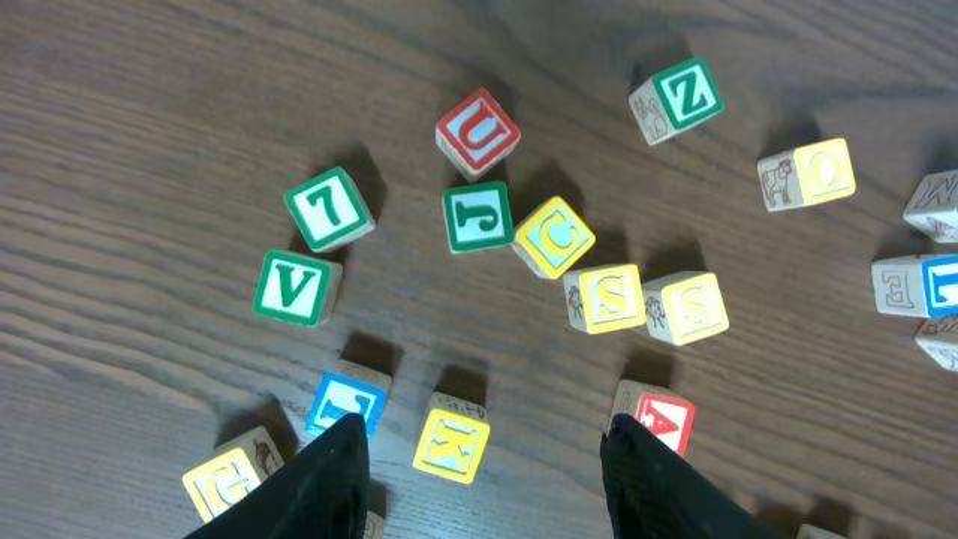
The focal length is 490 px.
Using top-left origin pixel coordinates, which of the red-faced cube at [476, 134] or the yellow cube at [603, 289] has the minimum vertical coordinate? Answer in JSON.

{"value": "the red-faced cube"}

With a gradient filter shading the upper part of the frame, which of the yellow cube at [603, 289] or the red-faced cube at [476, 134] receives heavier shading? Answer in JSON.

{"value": "the red-faced cube"}

